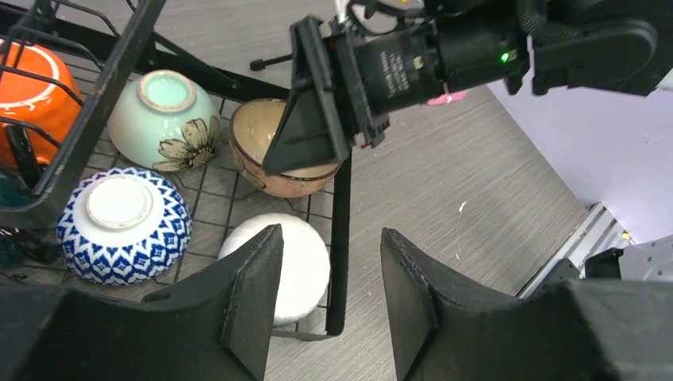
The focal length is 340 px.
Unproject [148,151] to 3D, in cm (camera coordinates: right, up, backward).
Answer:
(-19.3, 4.1, -34.9)

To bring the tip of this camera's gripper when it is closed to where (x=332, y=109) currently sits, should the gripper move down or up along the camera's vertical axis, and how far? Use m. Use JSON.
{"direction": "up", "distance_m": 0.077}

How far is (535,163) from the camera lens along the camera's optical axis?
675 millimetres

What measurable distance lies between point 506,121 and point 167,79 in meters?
0.633

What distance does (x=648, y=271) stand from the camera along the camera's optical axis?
14.60 inches

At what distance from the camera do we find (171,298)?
71mm

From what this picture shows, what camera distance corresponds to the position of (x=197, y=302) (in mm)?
67

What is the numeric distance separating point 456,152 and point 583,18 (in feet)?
1.383

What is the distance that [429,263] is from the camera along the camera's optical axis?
99 millimetres

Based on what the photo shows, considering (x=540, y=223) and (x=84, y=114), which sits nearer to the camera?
(x=84, y=114)

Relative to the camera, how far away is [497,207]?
22.77 inches

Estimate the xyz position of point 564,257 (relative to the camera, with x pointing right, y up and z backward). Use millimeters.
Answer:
(390, -113, -581)

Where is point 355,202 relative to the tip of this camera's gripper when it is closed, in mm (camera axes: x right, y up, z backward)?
(30, 3, -329)

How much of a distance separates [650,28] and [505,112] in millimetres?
574

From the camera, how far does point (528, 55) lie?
0.221 m

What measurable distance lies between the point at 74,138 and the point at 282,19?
0.532 m

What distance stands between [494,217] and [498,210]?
0.020 metres

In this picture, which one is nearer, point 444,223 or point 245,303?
point 245,303

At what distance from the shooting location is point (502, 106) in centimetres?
72.5

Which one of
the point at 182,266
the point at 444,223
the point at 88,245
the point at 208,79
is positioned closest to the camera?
the point at 88,245

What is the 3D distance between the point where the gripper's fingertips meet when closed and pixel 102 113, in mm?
117

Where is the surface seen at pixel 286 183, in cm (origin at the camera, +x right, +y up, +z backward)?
(-5.0, 0.7, -34.3)

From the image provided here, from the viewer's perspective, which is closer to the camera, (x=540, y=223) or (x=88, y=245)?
(x=88, y=245)

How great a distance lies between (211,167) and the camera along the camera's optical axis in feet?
1.379

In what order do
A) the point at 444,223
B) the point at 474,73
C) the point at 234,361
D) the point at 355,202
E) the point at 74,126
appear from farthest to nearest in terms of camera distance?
the point at 444,223
the point at 355,202
the point at 474,73
the point at 74,126
the point at 234,361

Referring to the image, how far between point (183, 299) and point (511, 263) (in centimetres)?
56.3

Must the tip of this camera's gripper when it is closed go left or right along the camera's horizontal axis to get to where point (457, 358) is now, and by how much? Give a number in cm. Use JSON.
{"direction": "right", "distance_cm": 2.4}
